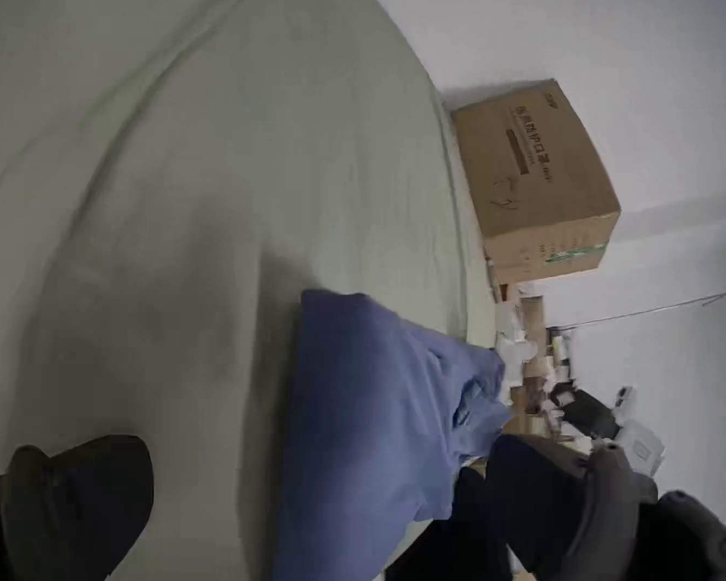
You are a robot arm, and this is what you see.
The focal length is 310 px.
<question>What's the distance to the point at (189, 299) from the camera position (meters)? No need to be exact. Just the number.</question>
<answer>0.10</answer>
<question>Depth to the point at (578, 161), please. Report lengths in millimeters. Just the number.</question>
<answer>823</answer>
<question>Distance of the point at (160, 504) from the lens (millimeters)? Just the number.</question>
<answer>72</answer>
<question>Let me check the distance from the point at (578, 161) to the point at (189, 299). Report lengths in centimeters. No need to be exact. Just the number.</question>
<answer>115</answer>
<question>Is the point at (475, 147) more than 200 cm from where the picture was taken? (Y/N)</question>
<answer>N</answer>
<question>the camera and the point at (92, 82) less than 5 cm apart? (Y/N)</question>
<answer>N</answer>
